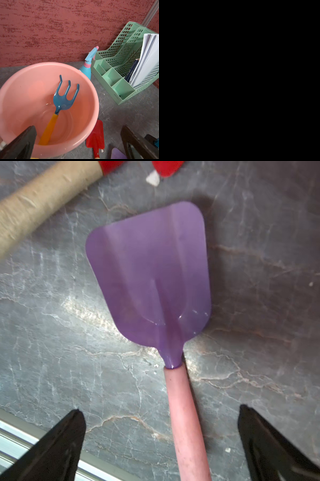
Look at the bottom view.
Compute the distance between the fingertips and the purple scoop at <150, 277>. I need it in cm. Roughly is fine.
about 8 cm
